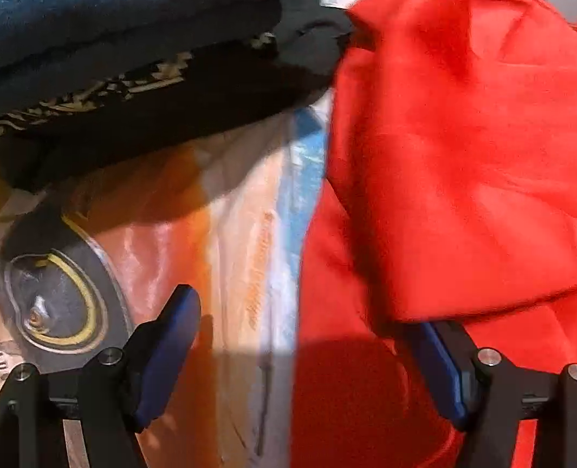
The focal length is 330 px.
What is the depth value of the surface at 409,114? In inches, please. Answer: Its depth is about 4.6 inches.
Calculate the distance from the surface at 555,92 to the surface at 392,452. In inches, please. Answer: I'd say 9.1 inches.
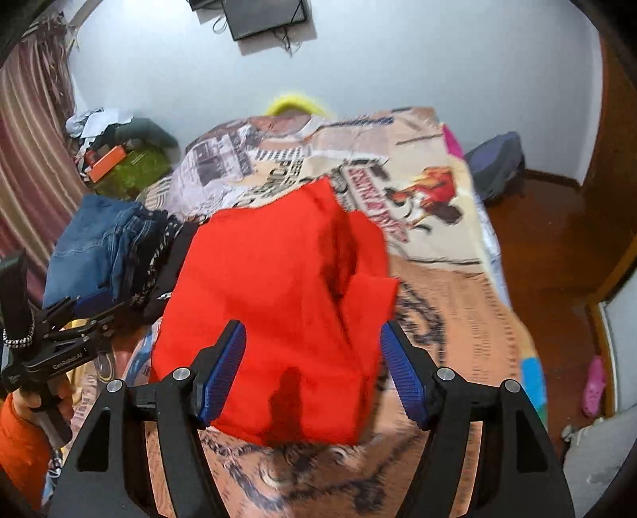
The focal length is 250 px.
What is the depth value of the surface at 133,137? In inches, please. Answer: Its depth is about 42.9 inches.
Calculate the distance from the surface at 133,137 to the surface at 115,152. In inches, please. Answer: I'd say 6.4 inches.
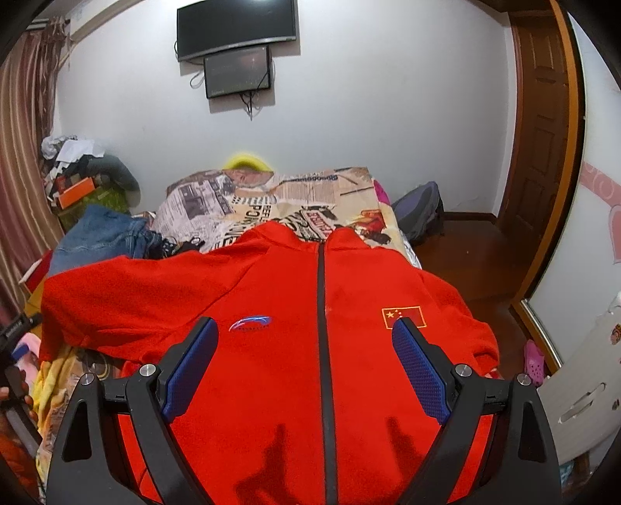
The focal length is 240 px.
What is the depth value of the surface at 395,425? In inches, please. Answer: Its depth is about 6.6 inches.
Calculate the distance from the surface at 440,316 to the surface at 447,151. In inches, please. Answer: I'd say 63.8 inches.
